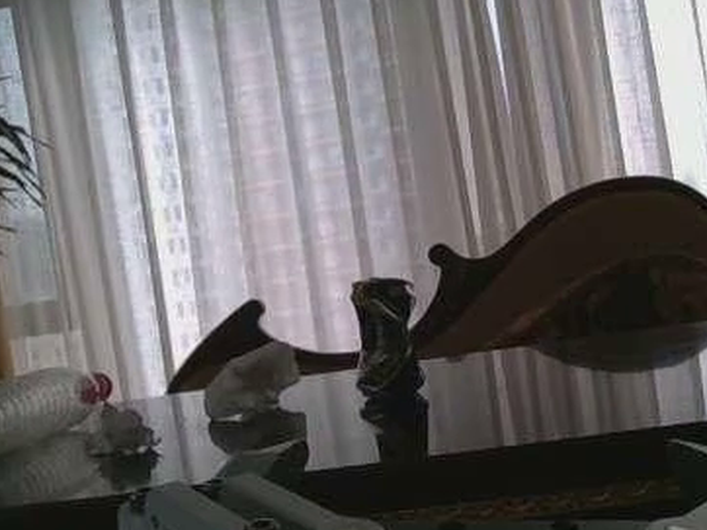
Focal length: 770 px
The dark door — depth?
I'd need a view that shows the dark door, and this one doesn't.
How far from the camera would you say point (x=479, y=155) is?
2.62 metres.
Say which is nearer to the lens: point (x=155, y=42) or point (x=659, y=501).
Point (x=659, y=501).
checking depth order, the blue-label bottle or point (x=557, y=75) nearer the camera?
I can't answer that: there isn't a blue-label bottle in the photo.
